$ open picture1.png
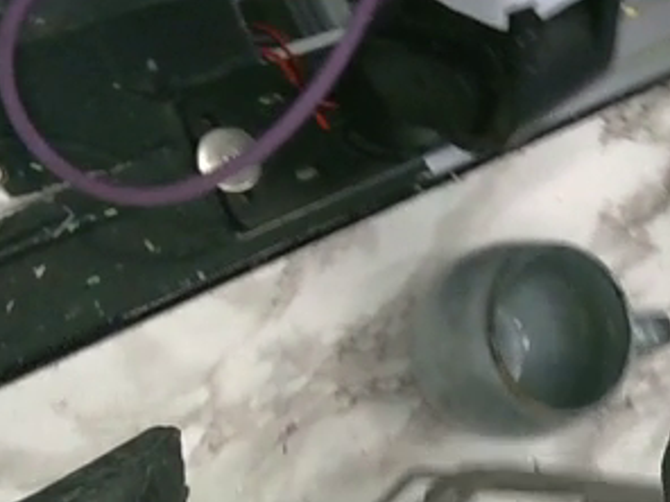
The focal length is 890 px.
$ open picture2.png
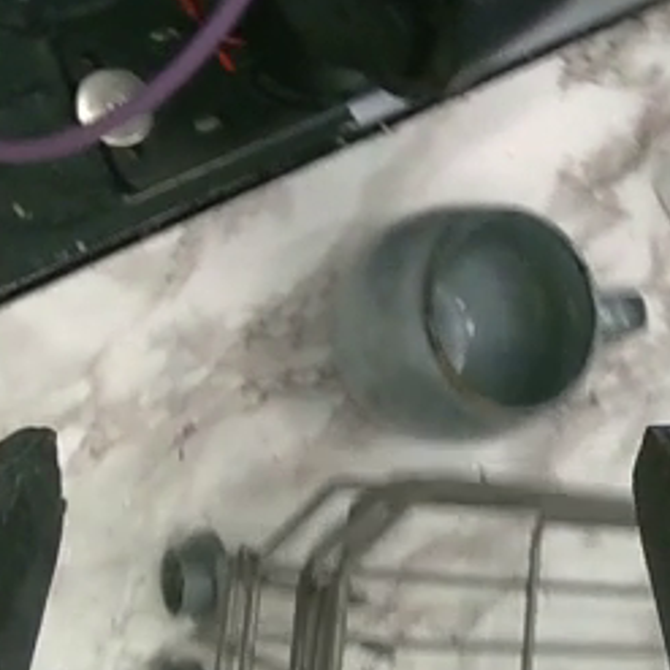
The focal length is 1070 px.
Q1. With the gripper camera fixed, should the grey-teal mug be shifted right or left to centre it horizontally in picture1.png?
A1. Left.

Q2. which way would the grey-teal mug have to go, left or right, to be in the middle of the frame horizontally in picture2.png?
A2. Left.

